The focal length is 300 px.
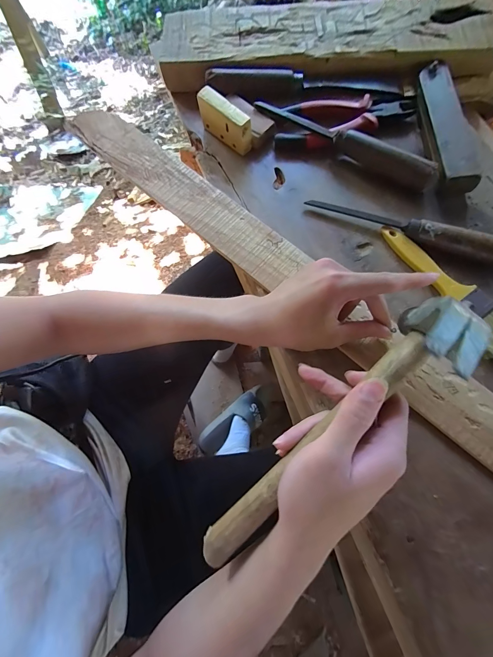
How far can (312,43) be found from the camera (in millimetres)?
401

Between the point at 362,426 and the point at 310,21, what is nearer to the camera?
the point at 362,426

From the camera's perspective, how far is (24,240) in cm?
153.0

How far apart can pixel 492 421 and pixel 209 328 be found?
0.287m

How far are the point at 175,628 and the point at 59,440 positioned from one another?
9.58 inches

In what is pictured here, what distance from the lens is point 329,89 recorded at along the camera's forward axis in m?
0.403

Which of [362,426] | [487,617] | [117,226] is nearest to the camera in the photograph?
[362,426]

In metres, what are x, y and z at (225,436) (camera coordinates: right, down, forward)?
(-0.061, 0.318, 0.882)

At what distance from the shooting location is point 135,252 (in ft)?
4.311

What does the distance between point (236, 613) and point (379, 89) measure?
602 millimetres

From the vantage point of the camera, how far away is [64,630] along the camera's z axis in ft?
0.848

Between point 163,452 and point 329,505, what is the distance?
39.0cm

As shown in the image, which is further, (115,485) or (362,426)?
(115,485)

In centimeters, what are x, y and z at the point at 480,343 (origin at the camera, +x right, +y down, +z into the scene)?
(12.9, 0.8, 16.4)

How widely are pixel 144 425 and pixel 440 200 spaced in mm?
559

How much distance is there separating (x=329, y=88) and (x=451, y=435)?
1.472ft

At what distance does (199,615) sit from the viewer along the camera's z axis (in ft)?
0.880

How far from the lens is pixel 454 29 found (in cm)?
39.7

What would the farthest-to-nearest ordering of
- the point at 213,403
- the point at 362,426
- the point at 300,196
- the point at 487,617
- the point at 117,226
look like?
the point at 117,226
the point at 213,403
the point at 300,196
the point at 487,617
the point at 362,426

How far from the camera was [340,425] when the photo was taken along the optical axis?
203mm

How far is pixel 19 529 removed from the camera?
0.877 ft

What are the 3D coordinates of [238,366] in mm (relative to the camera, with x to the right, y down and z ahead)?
(-27, 133, 1053)

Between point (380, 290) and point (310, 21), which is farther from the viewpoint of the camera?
point (310, 21)
